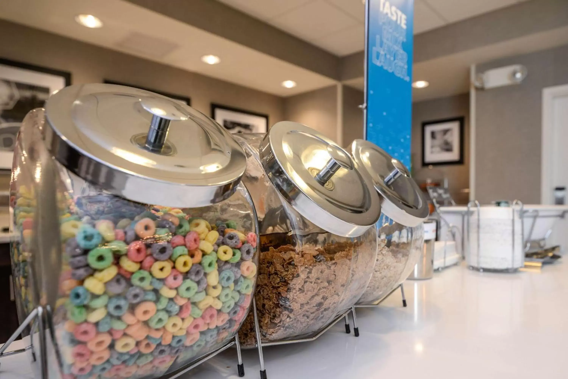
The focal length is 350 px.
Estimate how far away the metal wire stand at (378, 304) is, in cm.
56.9
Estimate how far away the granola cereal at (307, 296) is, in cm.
43.9
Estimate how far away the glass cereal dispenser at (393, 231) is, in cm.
66.4
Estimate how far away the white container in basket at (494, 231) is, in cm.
115.4
